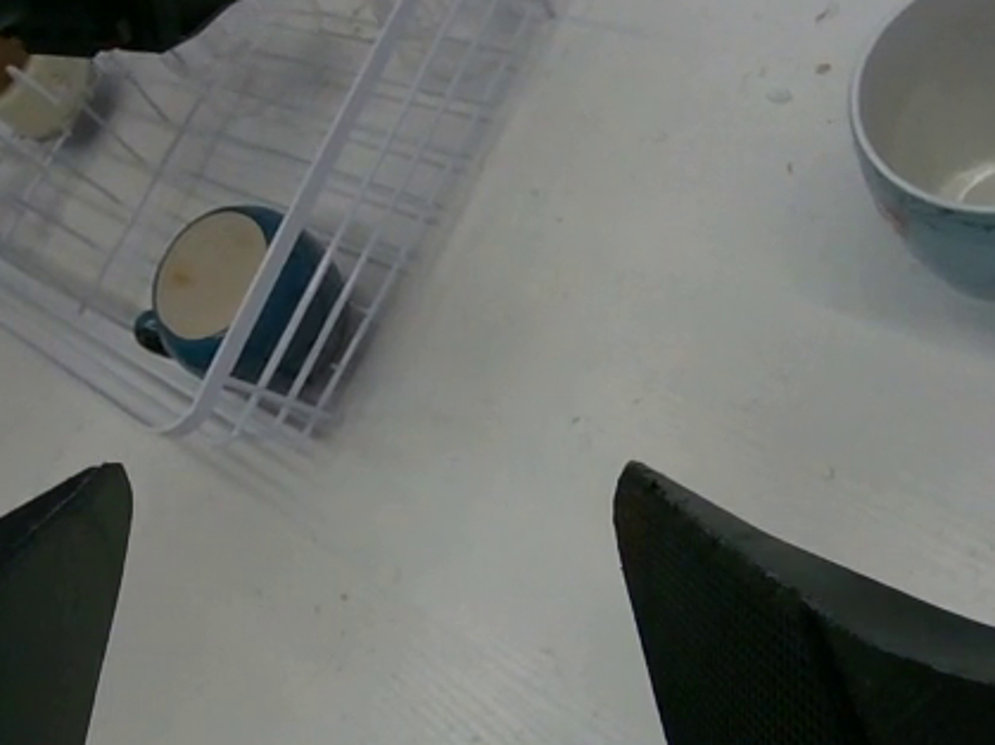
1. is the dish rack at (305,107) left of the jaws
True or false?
true
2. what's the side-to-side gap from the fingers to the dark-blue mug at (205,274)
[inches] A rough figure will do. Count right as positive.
-3
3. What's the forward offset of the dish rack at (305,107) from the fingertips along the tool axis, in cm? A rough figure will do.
37
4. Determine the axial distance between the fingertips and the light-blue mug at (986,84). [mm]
177
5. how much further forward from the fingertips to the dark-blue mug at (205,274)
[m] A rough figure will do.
0.21
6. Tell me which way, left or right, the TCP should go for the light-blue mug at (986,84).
right
